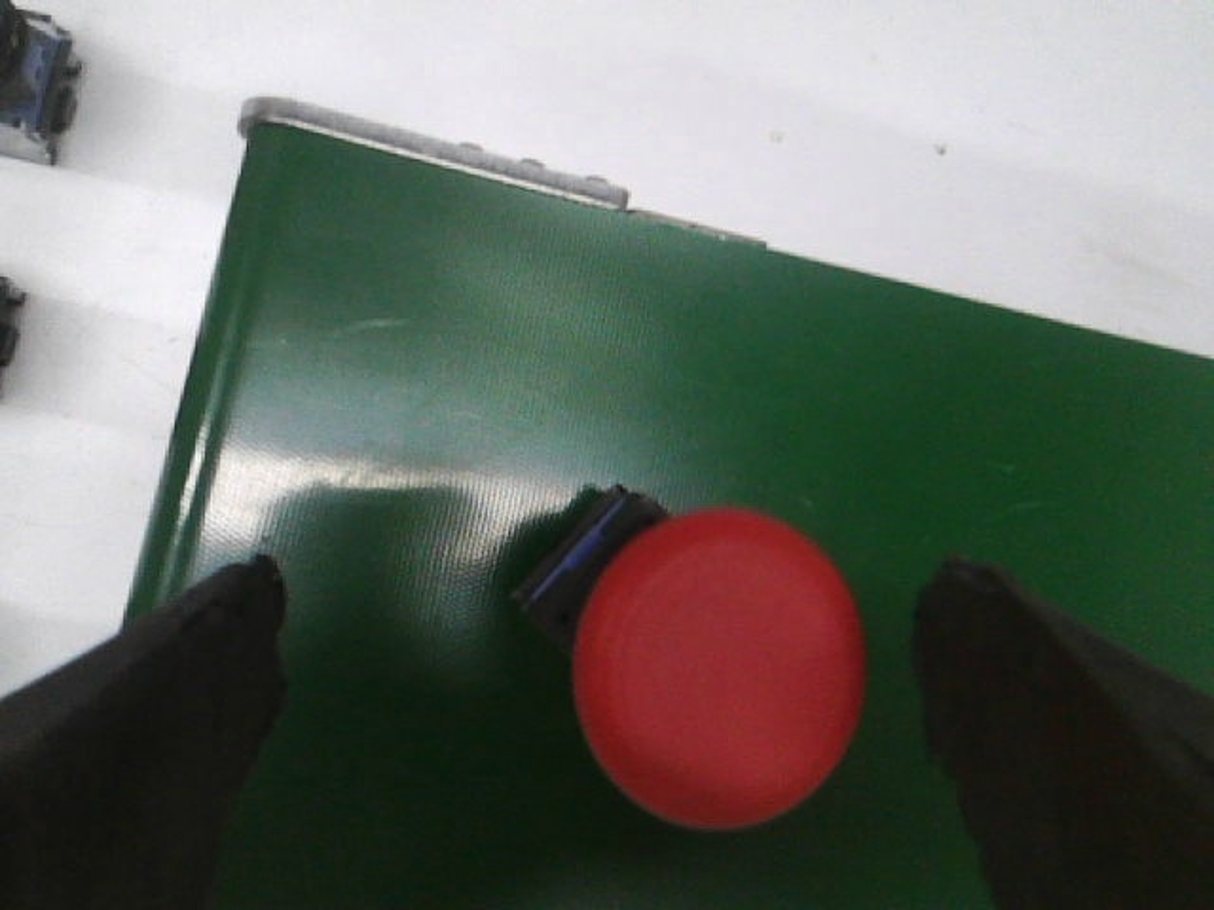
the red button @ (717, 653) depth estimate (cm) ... 12.1
